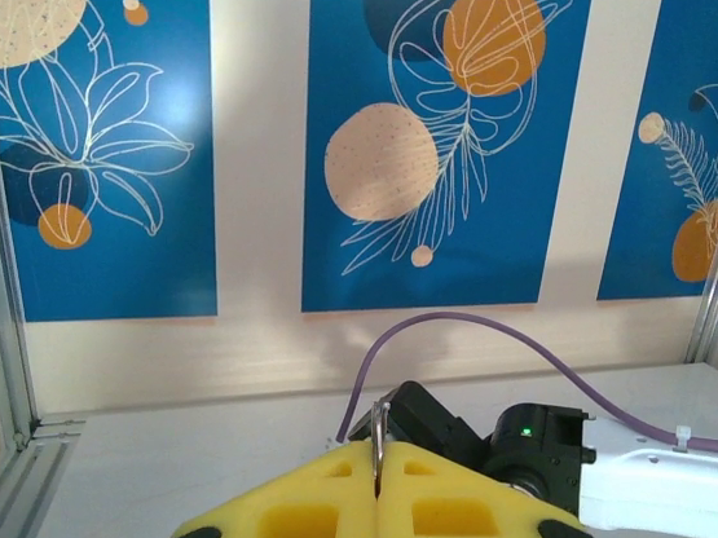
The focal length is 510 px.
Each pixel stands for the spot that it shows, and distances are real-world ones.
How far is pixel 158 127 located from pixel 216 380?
1.231 ft

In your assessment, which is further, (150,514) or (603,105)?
(603,105)

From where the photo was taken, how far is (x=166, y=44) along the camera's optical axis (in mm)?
628

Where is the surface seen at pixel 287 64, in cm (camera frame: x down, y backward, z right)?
(-26.6, -66.8, -9.2)

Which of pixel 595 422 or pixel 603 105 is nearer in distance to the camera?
pixel 595 422

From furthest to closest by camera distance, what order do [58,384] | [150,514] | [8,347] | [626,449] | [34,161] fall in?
1. [58,384]
2. [8,347]
3. [34,161]
4. [150,514]
5. [626,449]

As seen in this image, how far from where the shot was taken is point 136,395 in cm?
75.7

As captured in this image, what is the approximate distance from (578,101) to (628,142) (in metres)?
0.12

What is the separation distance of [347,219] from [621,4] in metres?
0.52

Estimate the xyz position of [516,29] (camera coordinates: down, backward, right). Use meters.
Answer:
(-0.344, -0.727, 0.227)

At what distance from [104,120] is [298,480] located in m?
0.68

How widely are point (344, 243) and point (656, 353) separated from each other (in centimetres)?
69.1

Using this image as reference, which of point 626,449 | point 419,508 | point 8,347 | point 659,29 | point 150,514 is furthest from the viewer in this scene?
point 659,29

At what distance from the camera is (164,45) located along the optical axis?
24.74 inches

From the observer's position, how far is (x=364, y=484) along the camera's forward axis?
74 millimetres

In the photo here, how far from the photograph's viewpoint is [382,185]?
0.75 metres

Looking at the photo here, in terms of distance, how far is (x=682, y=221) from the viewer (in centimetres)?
91.2

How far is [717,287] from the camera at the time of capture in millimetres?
964

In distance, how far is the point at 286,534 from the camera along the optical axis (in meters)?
0.07

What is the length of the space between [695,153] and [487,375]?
0.54 meters

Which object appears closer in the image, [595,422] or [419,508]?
[419,508]

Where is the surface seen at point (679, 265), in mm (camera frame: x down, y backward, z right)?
(-6, -942, 609)

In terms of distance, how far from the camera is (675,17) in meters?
0.78
